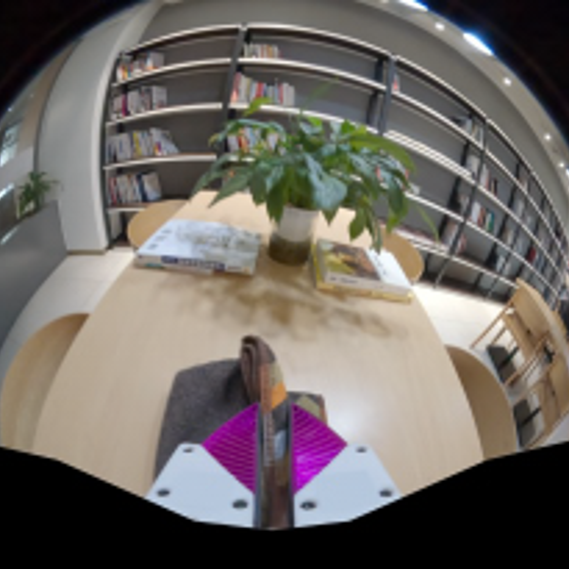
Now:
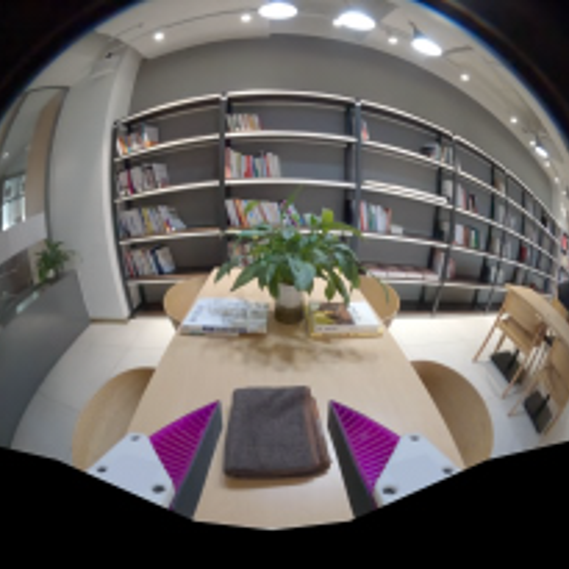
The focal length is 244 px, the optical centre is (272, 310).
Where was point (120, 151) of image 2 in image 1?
[120, 77]
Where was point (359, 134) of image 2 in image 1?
[389, 85]
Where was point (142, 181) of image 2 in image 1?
[138, 104]
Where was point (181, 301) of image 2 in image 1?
[151, 225]
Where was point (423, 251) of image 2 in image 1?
[436, 217]
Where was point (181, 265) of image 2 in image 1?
[168, 192]
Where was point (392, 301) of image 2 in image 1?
[415, 260]
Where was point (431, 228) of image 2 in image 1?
[448, 198]
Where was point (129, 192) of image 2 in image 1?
[121, 115]
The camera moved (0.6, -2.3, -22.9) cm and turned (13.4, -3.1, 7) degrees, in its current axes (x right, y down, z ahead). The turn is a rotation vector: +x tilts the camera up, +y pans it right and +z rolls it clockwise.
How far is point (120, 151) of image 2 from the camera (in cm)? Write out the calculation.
In image 1: (120, 77)
Lens distortion: too large to triangulate
Depth by eye ~ 149.3 cm
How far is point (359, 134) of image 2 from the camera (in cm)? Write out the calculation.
In image 1: (389, 85)
Lens distortion: too large to triangulate
Depth by eye ~ 144.1 cm
